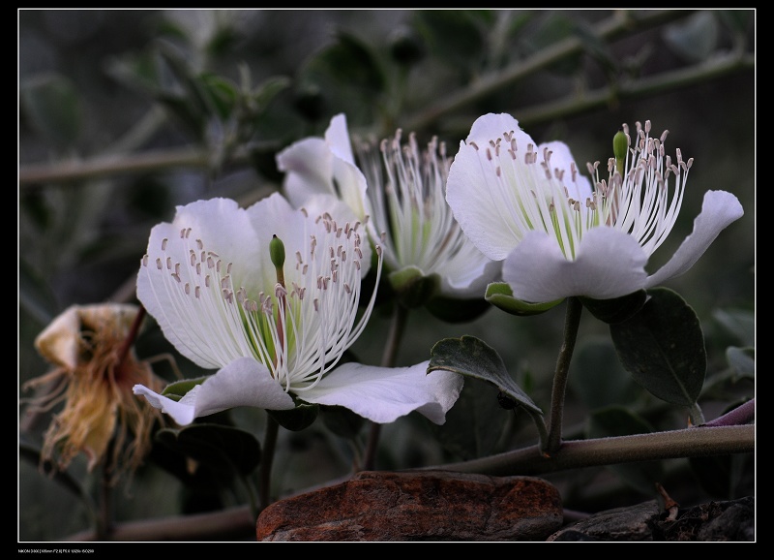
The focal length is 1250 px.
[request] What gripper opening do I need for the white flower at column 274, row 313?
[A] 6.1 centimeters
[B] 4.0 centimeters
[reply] A
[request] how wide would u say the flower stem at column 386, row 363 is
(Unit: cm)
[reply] 0.2 centimeters
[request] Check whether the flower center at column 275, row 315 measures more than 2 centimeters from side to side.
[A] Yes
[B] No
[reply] A
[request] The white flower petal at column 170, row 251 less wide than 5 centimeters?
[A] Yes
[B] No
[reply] A
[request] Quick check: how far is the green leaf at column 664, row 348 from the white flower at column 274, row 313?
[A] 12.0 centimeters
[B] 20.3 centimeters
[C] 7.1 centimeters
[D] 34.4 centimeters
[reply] C
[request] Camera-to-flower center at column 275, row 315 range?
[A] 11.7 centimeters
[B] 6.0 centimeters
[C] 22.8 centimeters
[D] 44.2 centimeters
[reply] C
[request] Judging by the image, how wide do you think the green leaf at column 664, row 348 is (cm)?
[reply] 1.6 centimeters
